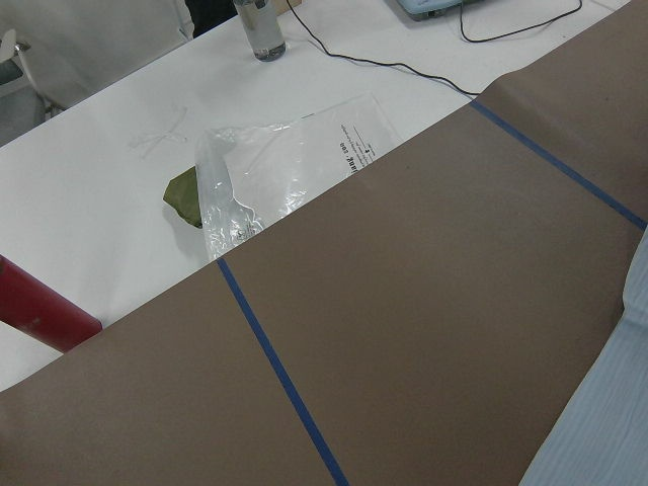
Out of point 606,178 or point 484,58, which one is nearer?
point 606,178

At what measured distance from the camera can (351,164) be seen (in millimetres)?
769

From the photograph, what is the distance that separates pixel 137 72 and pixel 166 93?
0.14 meters

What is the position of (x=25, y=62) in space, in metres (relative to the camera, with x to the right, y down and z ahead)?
(-1.078, -0.662, 1.689)

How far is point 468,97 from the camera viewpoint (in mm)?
796

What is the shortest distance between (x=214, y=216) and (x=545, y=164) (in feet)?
1.50

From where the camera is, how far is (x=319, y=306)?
0.53 m

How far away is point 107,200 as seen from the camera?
0.86 metres

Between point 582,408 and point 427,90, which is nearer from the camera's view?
point 582,408

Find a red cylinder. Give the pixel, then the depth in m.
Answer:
(39,320), 0.607 m

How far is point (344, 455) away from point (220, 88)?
77.7cm

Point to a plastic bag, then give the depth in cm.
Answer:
(274, 172), 76.4 cm

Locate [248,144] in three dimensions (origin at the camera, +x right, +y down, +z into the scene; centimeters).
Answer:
(-13.0, -17.4, 80.8)

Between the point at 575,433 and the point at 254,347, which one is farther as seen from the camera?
the point at 254,347

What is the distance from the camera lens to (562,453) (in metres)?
0.40

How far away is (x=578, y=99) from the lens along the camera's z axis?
0.60m

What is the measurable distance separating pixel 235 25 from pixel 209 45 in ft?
0.26

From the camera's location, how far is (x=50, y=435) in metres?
0.51

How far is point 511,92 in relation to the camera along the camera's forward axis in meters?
0.63
